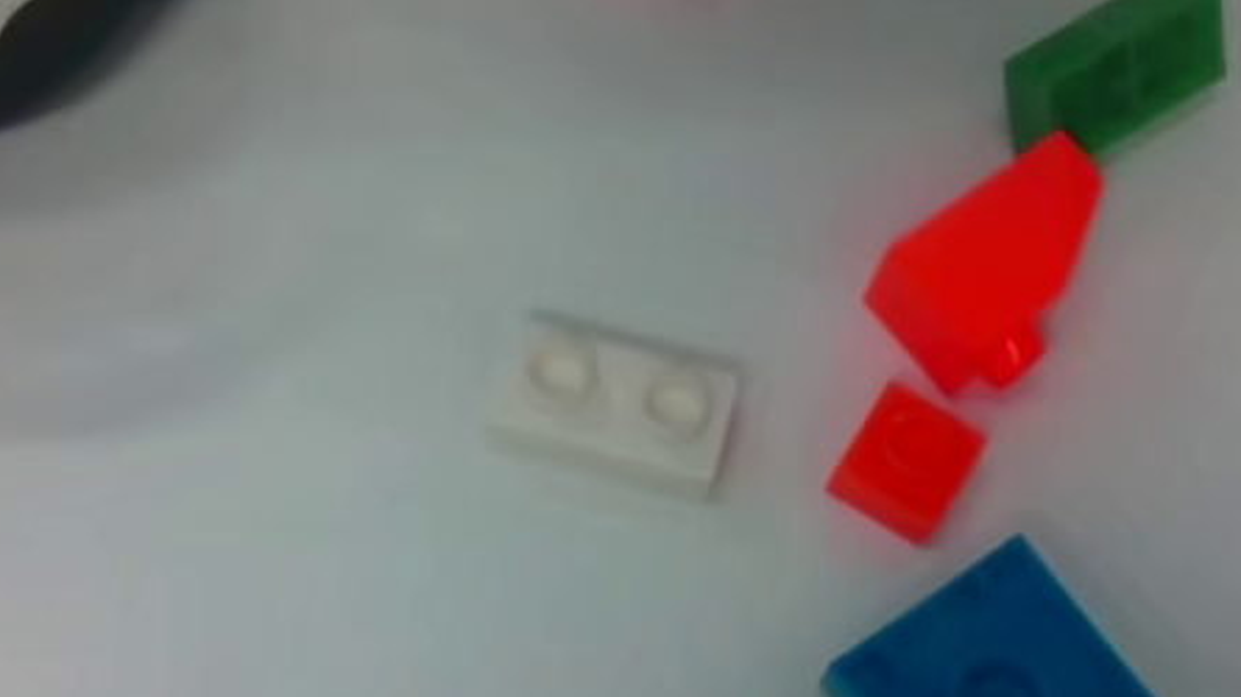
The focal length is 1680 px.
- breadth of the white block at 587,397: 19 mm
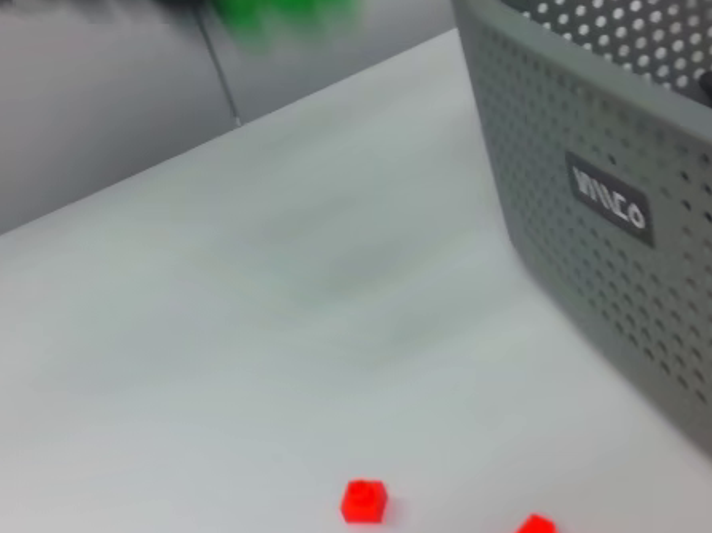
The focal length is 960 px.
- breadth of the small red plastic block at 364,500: 18 mm
